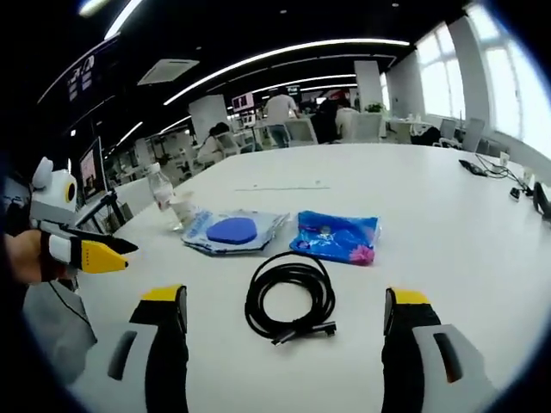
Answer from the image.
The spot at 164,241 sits 37.1 cm from the camera.
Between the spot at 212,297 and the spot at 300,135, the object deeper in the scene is the spot at 300,135.
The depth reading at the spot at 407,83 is 301.7 cm.
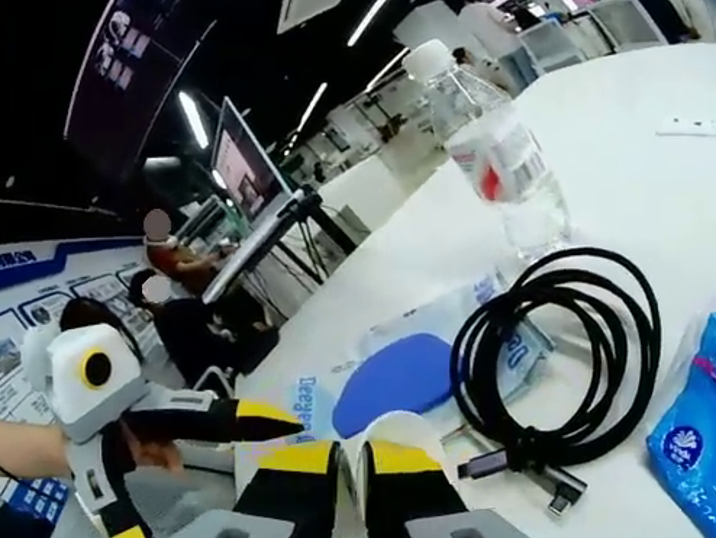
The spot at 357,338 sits 31.7 cm from the camera.
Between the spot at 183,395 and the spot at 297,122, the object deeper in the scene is the spot at 297,122.
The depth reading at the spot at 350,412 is 21.3 cm.
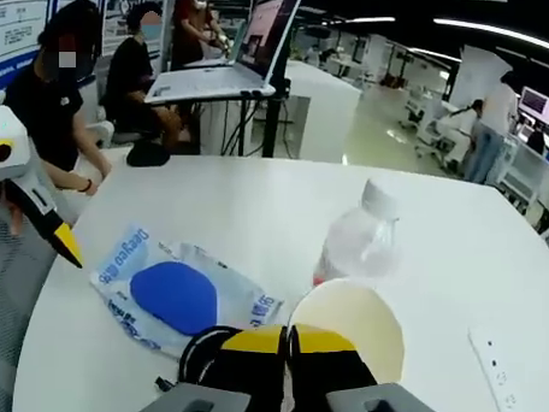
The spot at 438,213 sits 47.3 cm from the camera.
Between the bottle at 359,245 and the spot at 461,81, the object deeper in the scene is the spot at 461,81.
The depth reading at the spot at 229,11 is 389.8 cm.
